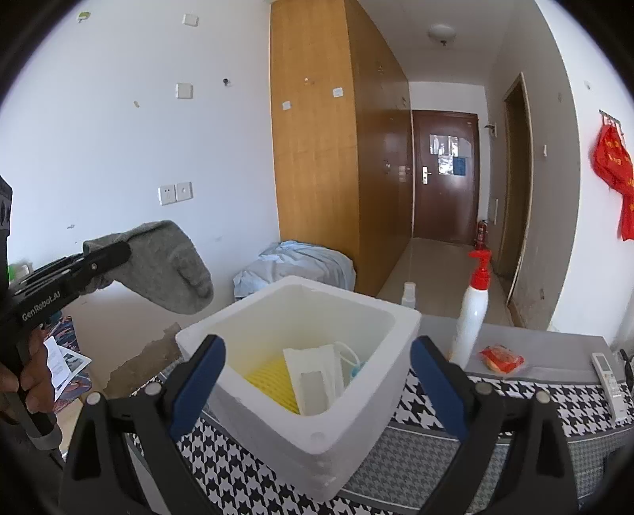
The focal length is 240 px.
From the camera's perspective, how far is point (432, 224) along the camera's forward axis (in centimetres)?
339.6

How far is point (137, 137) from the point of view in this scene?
27.51 inches

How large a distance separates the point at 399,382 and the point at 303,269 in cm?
112.2

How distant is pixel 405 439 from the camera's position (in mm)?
232

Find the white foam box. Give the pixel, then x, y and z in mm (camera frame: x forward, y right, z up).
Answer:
(317, 436), at (113, 0, -93)

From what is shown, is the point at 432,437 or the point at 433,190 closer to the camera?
the point at 432,437

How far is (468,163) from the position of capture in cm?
277.3

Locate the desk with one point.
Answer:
[538, 368]

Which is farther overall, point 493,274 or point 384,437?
point 493,274

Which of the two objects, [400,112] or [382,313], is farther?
[400,112]

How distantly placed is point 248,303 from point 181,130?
3.577 feet

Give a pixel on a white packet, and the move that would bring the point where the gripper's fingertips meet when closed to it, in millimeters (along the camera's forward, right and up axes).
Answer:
(313, 376), offset (119, -5, -81)

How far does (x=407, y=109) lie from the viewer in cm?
262.2

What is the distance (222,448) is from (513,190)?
2847 millimetres

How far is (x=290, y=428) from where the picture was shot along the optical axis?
0.118 m

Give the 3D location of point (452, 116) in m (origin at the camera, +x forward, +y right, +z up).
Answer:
(2.601, 1.965, 2.228)

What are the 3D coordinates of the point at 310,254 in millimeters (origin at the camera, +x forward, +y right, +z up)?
(1478, -41, 96)

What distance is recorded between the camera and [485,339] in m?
0.375

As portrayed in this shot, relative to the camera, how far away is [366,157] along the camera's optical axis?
135.7cm

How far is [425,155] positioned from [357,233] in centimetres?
260.0
